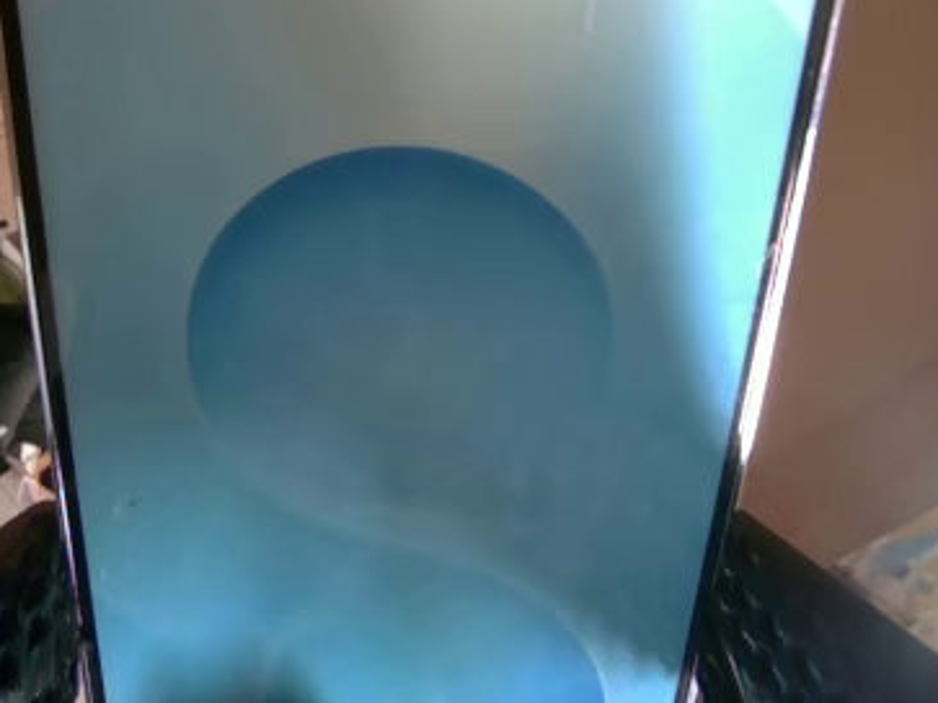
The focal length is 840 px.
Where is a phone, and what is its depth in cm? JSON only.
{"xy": [417, 52], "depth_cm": 7.4}
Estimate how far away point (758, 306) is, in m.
0.080
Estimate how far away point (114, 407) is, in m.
0.088
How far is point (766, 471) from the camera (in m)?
0.914
